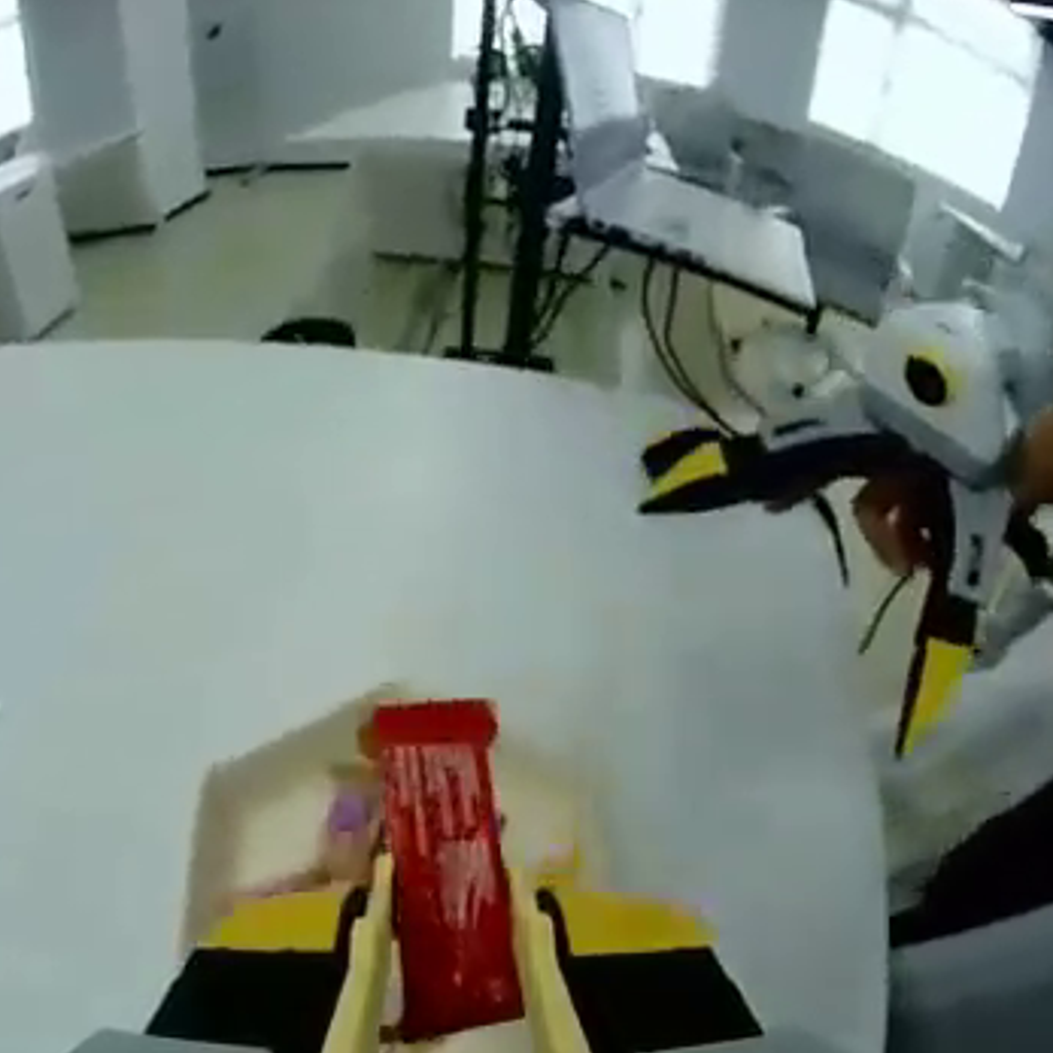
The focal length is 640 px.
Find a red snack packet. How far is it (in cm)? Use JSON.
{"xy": [432, 744], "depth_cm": 15.6}
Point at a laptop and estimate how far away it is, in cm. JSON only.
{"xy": [626, 204], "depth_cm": 56.9}
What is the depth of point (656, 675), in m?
0.387
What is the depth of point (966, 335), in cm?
18.0
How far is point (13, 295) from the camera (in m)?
1.996
